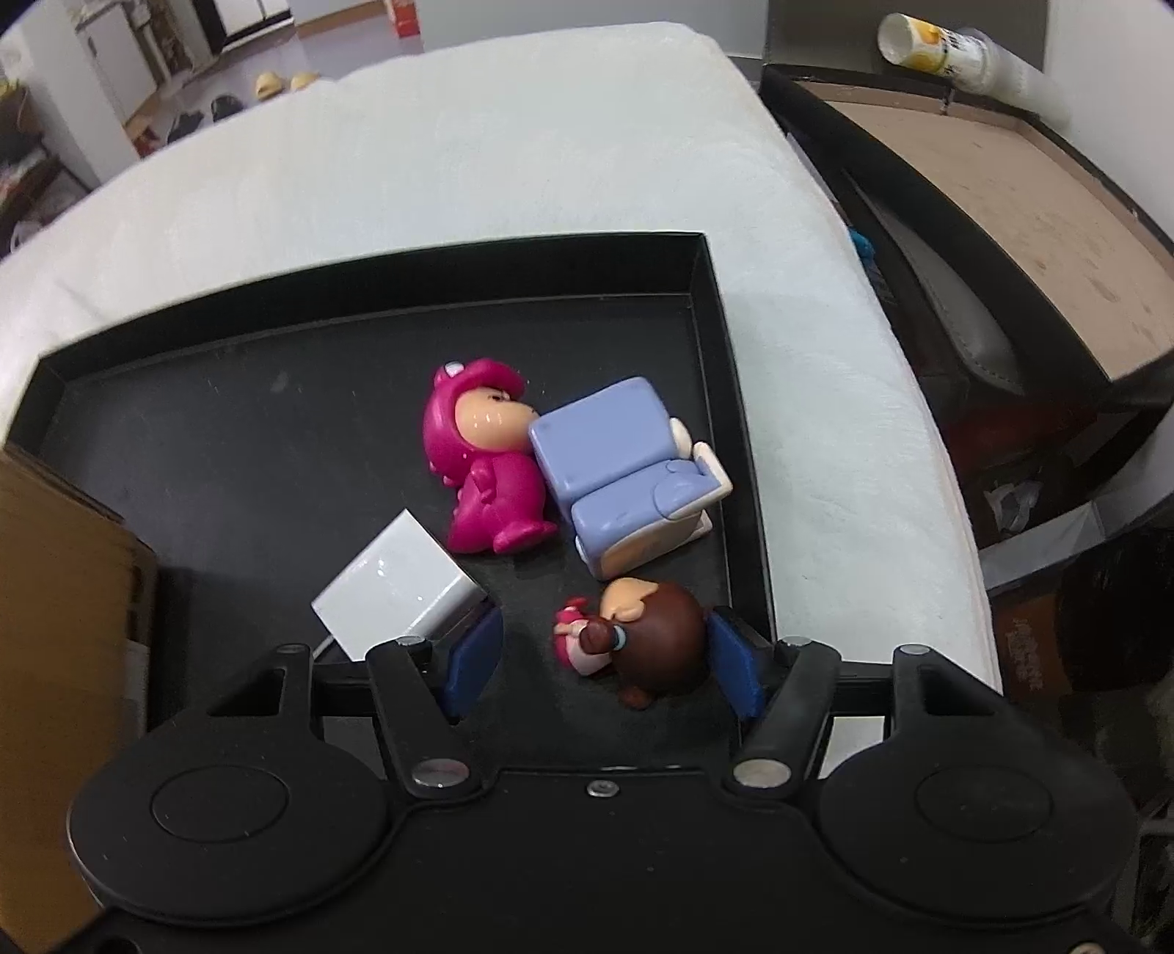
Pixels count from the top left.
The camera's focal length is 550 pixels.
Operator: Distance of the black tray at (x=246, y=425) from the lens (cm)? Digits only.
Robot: 19.9
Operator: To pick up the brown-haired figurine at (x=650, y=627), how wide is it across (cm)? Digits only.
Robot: 2.8
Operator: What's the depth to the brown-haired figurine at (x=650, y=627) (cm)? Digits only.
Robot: 13.6
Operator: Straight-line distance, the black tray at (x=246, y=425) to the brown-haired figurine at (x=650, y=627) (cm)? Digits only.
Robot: 18.7
